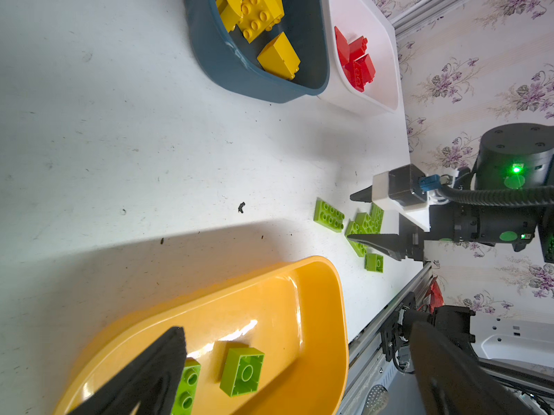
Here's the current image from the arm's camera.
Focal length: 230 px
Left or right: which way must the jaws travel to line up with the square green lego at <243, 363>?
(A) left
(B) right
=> A
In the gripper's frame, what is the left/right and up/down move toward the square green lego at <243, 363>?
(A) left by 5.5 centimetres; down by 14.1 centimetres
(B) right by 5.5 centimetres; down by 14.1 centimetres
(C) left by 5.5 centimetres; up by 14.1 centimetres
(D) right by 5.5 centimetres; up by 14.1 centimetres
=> A
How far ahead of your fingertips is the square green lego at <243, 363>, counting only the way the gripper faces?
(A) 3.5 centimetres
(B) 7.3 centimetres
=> B
